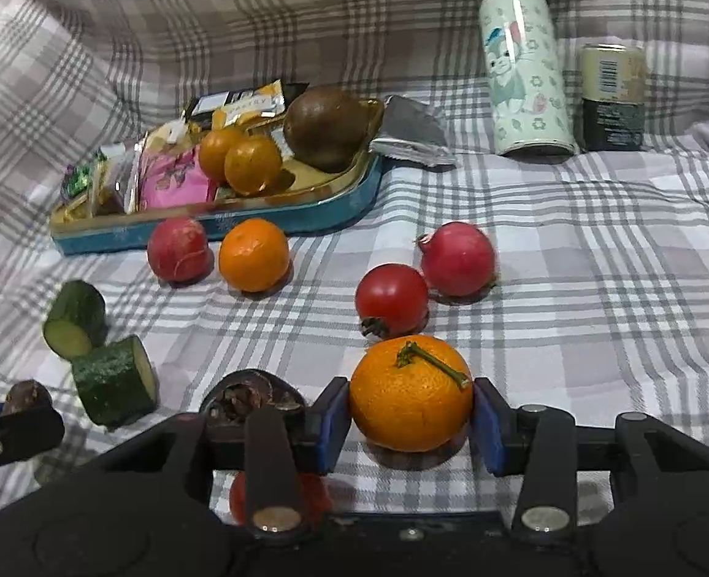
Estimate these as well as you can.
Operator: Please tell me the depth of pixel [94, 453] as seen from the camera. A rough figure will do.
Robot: 19 centimetres
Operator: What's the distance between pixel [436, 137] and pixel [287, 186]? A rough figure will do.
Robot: 14 centimetres
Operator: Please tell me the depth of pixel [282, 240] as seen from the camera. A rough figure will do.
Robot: 25 centimetres
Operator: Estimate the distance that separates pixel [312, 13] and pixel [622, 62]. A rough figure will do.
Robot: 29 centimetres
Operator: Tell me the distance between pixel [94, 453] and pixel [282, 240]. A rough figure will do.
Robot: 15 centimetres
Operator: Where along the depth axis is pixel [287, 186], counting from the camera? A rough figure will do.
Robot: 28 centimetres
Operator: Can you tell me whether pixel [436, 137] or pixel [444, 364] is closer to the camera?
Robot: pixel [444, 364]
